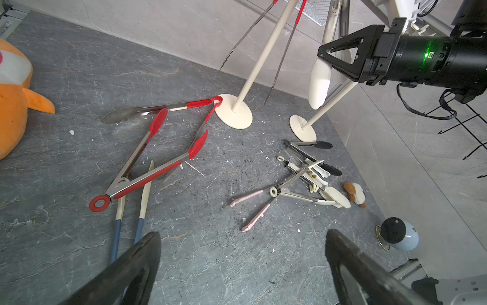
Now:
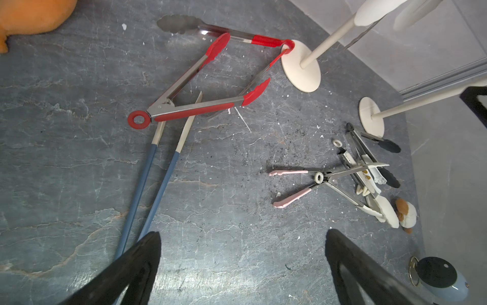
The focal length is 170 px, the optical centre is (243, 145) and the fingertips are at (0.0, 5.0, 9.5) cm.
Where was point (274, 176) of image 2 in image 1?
[236, 205]
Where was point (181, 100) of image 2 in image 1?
[136, 173]
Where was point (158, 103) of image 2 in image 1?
[115, 183]
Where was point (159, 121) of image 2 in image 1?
[118, 198]
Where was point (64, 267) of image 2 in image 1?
out of view
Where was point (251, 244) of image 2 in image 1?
[232, 274]
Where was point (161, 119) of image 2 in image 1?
[120, 195]
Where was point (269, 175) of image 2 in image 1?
[231, 206]
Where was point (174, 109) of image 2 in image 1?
[130, 183]
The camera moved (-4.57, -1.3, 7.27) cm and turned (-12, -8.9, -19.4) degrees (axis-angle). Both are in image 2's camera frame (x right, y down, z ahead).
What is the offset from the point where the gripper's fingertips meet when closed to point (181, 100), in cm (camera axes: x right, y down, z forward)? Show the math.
Match in image 1: (136, 173)
Lens distortion: small
With the camera's turn undone = (136, 173) rotated by (12, 8.9, 19.4) degrees = (172, 107)
Disparity in x = 172 − 181 = -9 px, too small to triangulate
Estimated depth ≈ 28.8 cm
Right of the camera ≈ -10.4 cm
Down from the camera ≈ -7.1 cm
From the fingertips = (right, down, depth) − fingertips = (-10.4, -7.1, 28.8) − (0.0, 5.0, 9.5) = (-10.4, -12.1, 19.3) cm
Between the fingers? no
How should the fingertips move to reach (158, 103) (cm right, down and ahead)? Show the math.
Match in image 1: (115, 183)
Lens distortion: small
With the camera's turn undone = (115, 183) rotated by (12, 8.9, 19.4) degrees = (153, 110)
Disparity in y = 110 − 103 = 7 px, too small to triangulate
Estimated depth ≈ 21.8 cm
Right of the camera ≈ -10.8 cm
Down from the camera ≈ -5.1 cm
From the fingertips = (right, down, depth) − fingertips = (-10.8, -5.1, 21.8) − (0.0, 5.0, 9.5) = (-10.8, -10.1, 12.3) cm
Between the fingers? no
